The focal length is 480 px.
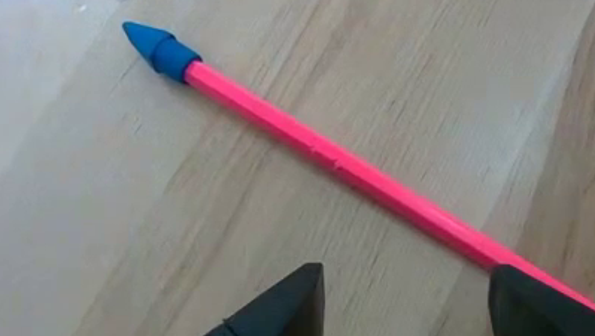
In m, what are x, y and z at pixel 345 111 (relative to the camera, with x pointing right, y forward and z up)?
(0.015, 0.148, 0.017)

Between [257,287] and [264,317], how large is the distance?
2.41 inches

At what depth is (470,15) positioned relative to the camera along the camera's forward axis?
0.498 feet

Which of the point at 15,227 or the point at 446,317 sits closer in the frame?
the point at 446,317

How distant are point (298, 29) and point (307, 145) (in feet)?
0.133

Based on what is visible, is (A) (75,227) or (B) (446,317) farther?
(A) (75,227)

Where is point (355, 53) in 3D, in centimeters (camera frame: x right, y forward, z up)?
(1.9, 15.3, 3.6)

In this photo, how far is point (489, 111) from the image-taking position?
14.2cm

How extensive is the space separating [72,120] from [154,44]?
0.115ft

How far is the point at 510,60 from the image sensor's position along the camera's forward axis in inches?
5.74

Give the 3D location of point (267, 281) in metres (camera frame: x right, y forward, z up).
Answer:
(-0.008, 0.138, -0.032)

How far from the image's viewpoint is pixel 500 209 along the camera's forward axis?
5.27 inches

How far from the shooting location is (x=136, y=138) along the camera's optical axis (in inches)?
6.11

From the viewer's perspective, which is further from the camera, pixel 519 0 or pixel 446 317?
pixel 519 0

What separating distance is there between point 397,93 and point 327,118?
0.075 feet

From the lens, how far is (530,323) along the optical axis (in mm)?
77

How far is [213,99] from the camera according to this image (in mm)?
155

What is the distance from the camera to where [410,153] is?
142mm

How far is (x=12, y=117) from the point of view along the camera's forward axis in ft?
0.533

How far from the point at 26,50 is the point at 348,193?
0.366 ft

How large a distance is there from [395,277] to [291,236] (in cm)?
3.2
